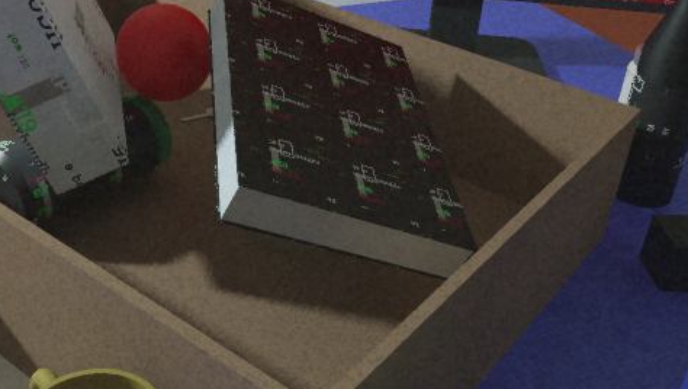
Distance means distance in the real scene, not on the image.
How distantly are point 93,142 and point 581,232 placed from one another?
357 mm

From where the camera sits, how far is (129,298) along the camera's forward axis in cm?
39.8

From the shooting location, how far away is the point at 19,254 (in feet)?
1.471

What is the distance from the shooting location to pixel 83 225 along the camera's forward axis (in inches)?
25.12

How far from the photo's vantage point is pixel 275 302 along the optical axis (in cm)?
58.1

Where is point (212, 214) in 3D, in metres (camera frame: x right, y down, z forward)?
(-0.107, 0.016, 0.665)

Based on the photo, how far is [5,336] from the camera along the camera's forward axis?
505mm

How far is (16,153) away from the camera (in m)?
0.587

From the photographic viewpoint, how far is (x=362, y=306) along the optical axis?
1.920 ft

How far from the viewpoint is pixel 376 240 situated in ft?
1.624

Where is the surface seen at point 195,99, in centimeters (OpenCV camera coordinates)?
(-15.2, -9.7, 83.2)

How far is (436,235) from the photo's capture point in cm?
50.3

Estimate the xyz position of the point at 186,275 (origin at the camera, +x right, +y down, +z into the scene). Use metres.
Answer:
(-0.115, 0.059, 0.598)
